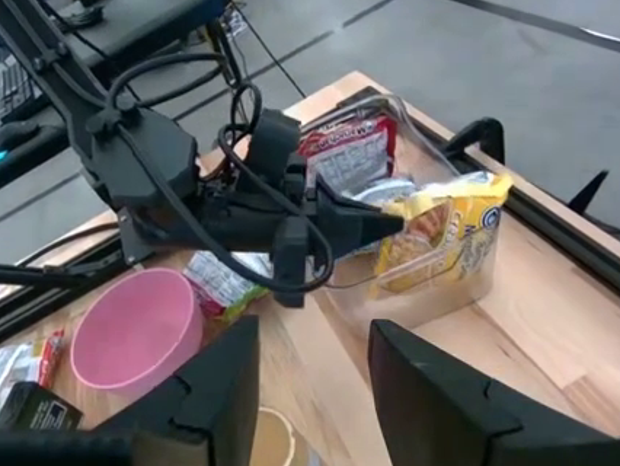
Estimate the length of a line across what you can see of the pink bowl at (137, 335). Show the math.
Real span ~ 14.8 cm
Edges: (81, 382), (191, 287)
Span in the image = sqrt((191 - 81)**2 + (382 - 287)**2) = 145 px
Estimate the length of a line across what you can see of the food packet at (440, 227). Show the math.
Real span ~ 8.9 cm
Edges: (433, 184), (450, 283)
Span in the image = sqrt((450 - 433)**2 + (283 - 184)**2) = 100 px
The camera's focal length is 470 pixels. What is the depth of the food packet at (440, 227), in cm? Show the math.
Distance from the camera = focal length * real span / span in the image = 470 * 8.9 / 100 = 41.8 cm
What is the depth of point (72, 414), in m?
0.53
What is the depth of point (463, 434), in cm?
6.3
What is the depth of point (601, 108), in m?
1.70
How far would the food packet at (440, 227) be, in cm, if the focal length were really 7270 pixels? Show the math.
Distance from the camera = focal length * real span / span in the image = 7270 * 8.9 / 100 = 647.0 cm
